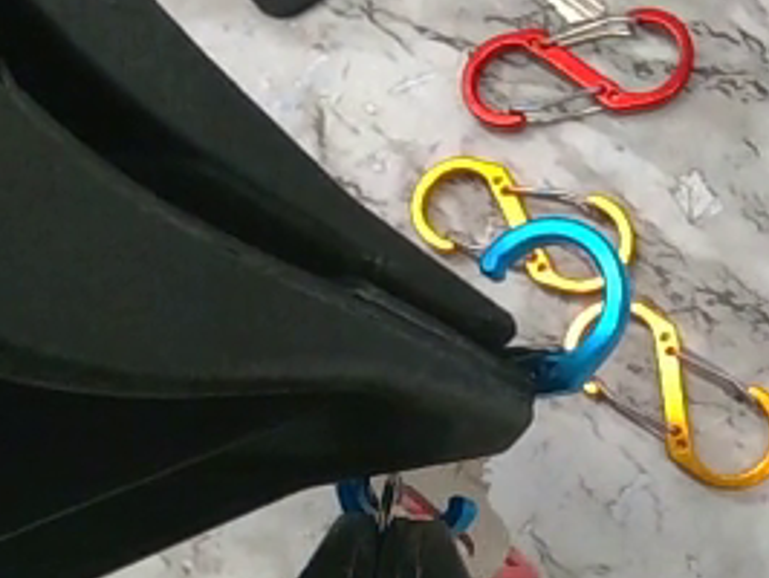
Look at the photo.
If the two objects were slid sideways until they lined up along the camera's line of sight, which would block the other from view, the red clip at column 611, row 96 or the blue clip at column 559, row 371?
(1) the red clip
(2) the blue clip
2
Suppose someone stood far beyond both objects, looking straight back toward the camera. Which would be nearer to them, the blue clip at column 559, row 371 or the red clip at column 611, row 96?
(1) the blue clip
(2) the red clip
2
